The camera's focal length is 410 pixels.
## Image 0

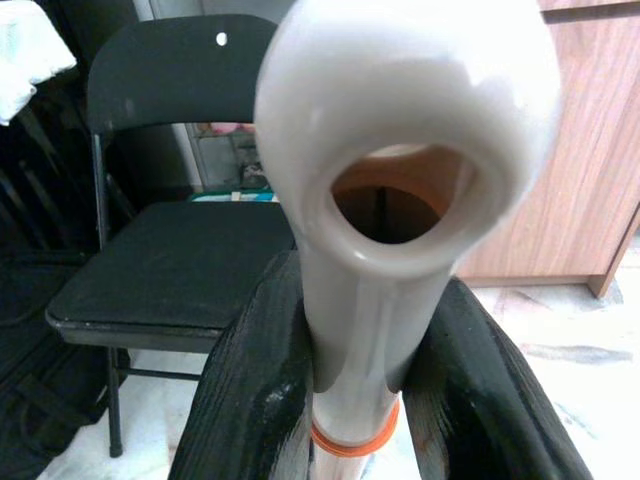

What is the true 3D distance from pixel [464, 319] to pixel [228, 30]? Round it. Approx. 31 inches
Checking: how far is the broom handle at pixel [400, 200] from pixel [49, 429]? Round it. Approx. 41 inches
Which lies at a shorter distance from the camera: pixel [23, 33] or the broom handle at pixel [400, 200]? The broom handle at pixel [400, 200]
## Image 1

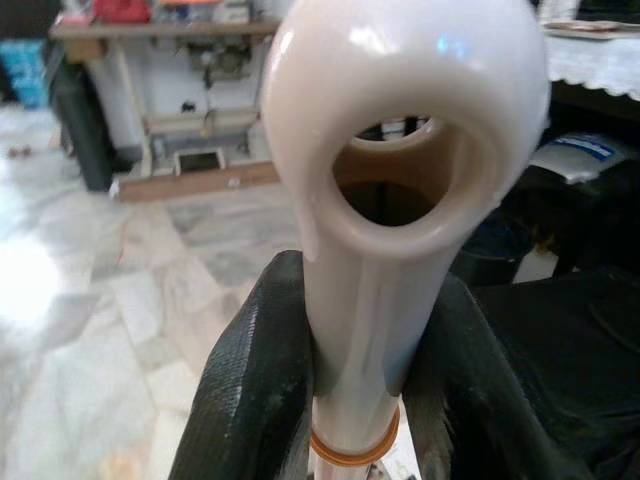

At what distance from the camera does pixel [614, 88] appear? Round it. Approx. 37 inches
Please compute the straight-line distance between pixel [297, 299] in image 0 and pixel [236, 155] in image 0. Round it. Approx. 54 inches
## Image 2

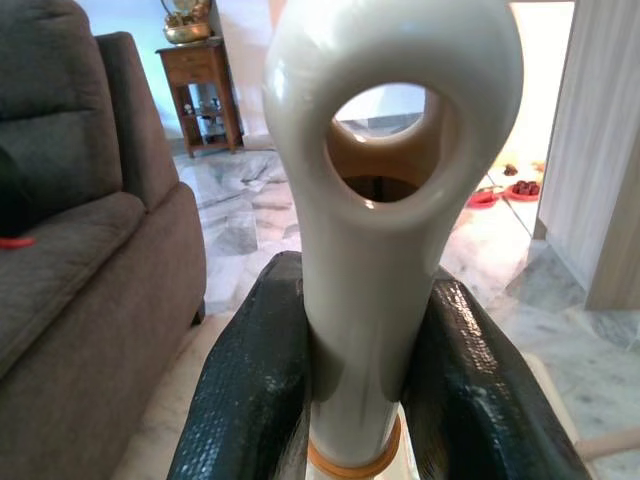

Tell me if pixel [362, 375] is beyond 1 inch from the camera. Yes
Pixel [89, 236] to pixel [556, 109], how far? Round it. Approx. 51 inches
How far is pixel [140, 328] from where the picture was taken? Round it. Approx. 33 inches
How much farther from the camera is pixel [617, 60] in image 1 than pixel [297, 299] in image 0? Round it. 33 inches
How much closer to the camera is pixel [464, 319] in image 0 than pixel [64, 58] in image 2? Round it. 28 inches
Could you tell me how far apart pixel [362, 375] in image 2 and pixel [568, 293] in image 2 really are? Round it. Approx. 53 inches
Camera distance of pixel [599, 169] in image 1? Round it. Approx. 37 inches
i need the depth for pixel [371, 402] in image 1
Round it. Approx. 3 inches
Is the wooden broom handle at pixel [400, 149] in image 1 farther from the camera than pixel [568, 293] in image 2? No
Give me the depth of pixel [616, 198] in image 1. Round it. Approx. 37 inches
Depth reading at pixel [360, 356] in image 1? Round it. Approx. 3 inches
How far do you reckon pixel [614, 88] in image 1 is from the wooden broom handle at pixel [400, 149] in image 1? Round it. Approx. 44 inches
